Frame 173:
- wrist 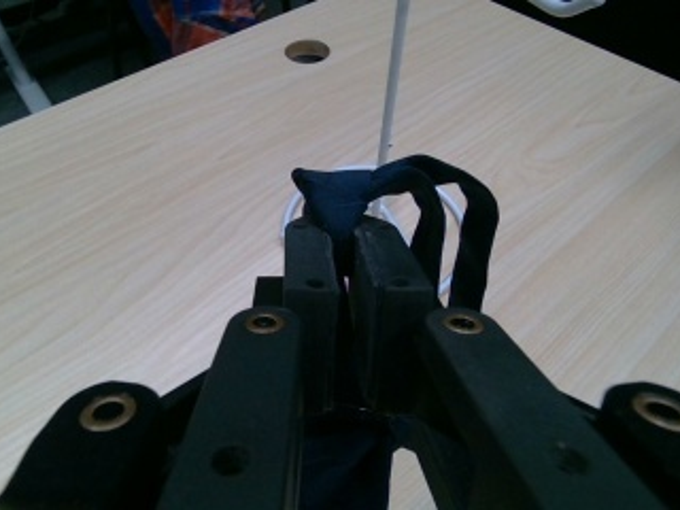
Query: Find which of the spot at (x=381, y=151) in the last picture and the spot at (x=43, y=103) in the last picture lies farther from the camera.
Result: spot at (x=43, y=103) in the last picture
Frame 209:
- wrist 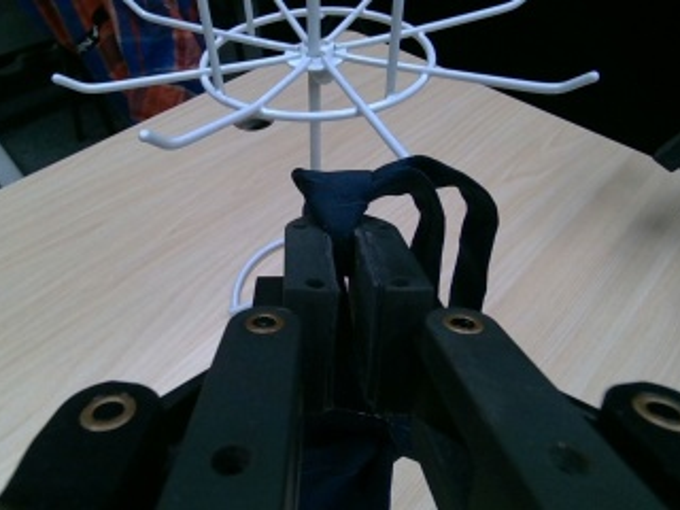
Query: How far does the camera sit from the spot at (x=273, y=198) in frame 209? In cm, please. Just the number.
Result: 43.4
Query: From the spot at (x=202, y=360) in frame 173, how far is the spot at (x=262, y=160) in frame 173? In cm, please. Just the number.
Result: 18.3
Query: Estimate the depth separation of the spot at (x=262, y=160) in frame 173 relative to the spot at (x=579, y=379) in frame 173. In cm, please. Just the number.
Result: 10.4
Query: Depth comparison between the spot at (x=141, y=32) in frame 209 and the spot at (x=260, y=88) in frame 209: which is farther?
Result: spot at (x=141, y=32) in frame 209
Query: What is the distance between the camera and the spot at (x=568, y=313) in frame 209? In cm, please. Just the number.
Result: 36.6
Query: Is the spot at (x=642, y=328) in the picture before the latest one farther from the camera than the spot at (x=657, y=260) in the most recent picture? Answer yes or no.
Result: No.
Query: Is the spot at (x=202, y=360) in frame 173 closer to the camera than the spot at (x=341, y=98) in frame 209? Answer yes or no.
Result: Yes.
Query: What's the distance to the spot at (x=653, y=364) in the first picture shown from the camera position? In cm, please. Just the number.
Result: 29.4
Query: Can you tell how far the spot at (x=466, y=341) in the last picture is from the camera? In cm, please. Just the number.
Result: 7.3
